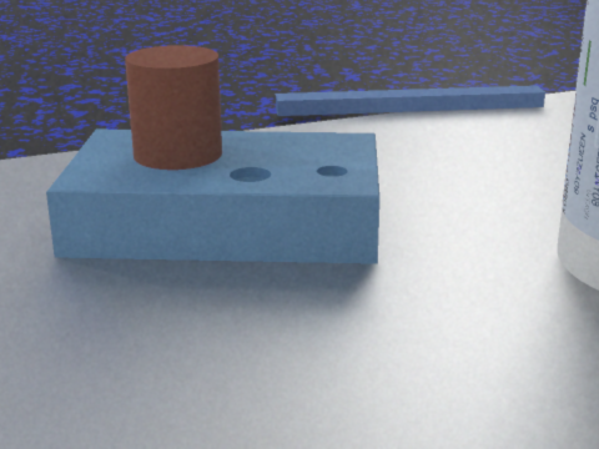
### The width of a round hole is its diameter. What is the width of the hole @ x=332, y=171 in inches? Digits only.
0.4

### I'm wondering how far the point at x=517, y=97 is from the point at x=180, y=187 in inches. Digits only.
8.1

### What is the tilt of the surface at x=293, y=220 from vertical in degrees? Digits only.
0

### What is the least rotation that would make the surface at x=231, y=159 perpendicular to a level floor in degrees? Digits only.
90

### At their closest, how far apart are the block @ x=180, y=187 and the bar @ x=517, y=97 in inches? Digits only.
3.5

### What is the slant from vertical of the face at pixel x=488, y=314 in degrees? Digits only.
90

